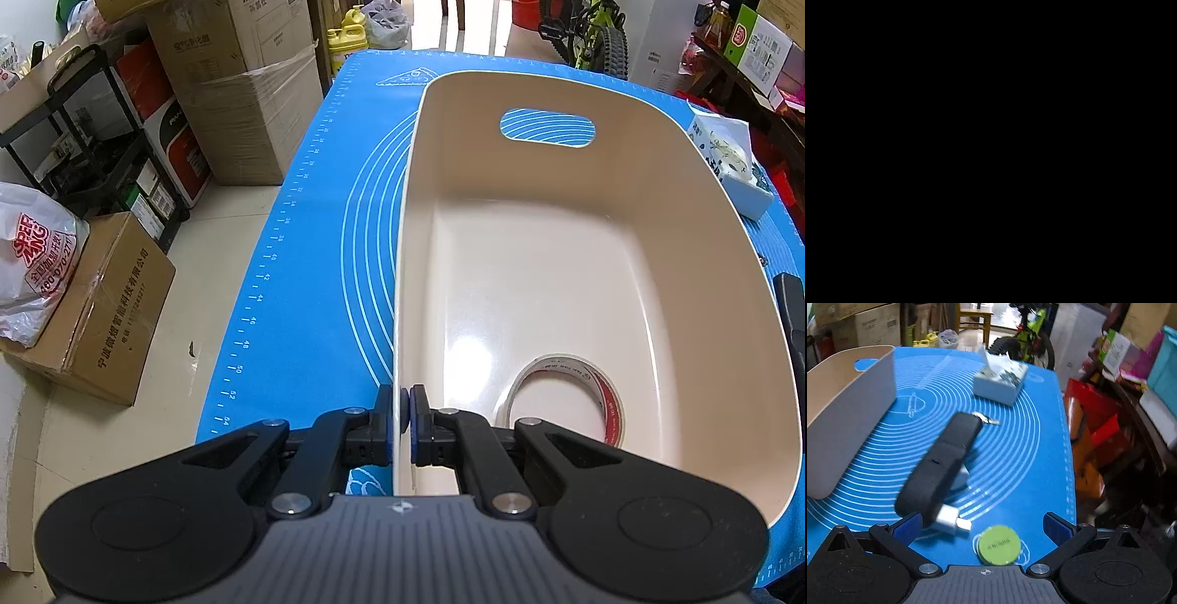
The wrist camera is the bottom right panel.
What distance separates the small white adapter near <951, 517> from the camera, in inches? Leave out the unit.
7.1
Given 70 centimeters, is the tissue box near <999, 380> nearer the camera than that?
Yes.
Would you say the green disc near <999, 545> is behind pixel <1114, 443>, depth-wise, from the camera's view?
No.
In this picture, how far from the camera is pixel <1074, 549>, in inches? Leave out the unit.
2.6
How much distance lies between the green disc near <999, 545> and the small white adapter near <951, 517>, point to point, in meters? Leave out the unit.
0.060
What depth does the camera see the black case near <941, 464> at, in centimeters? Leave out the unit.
19.8
